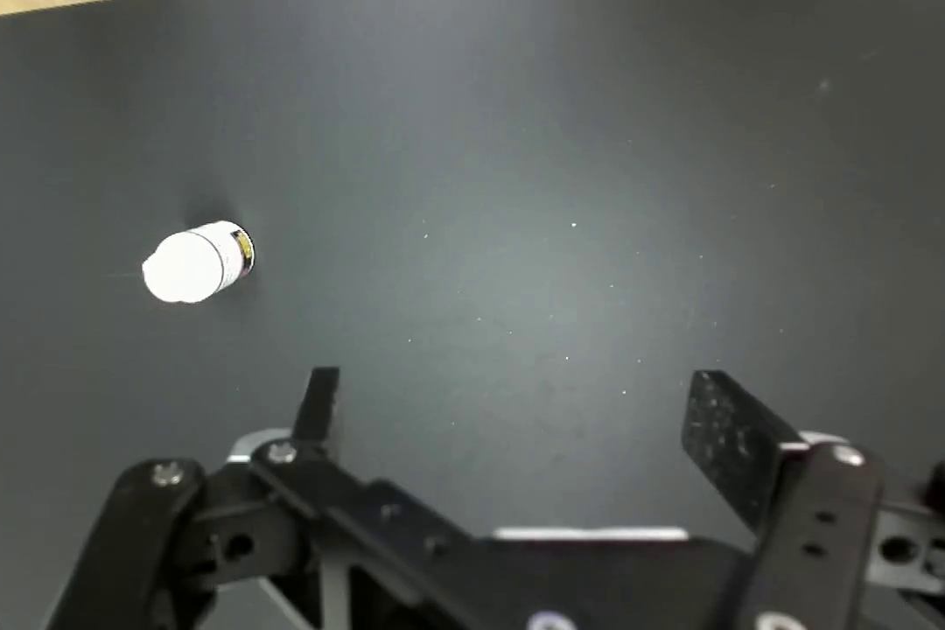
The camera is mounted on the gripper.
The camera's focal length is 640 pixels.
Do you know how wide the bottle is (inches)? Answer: It's about 2.2 inches across.
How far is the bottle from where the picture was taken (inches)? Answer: About 20.1 inches.
